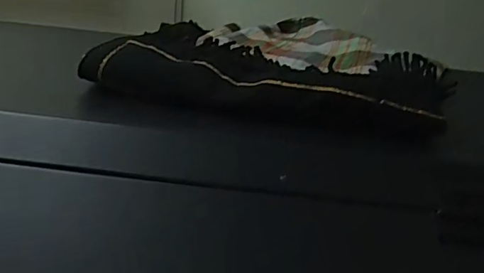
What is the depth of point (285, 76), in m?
0.529
